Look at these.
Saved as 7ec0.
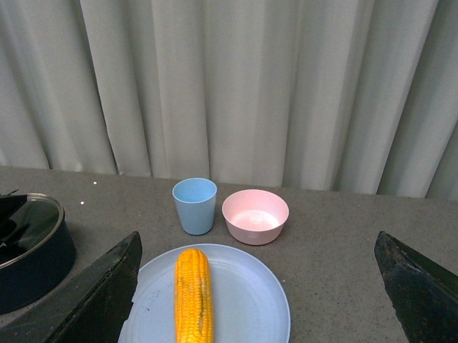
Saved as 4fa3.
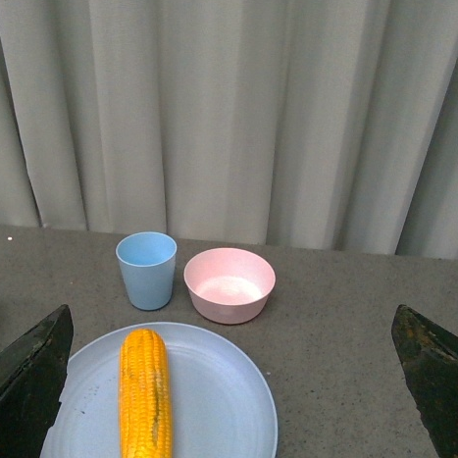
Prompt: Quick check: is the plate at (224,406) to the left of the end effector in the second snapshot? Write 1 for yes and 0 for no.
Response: 0

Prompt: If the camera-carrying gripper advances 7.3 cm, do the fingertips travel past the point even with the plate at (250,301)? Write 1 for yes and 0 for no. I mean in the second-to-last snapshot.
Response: 0

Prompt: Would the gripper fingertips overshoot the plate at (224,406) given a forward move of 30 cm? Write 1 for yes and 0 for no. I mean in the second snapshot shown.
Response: 1

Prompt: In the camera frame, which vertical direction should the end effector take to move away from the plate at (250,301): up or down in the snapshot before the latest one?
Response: Up

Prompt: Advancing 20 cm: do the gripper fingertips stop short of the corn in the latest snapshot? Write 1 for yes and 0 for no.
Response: 0

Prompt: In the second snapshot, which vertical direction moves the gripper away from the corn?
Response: Up

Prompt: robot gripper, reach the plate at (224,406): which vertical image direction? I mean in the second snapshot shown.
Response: Down

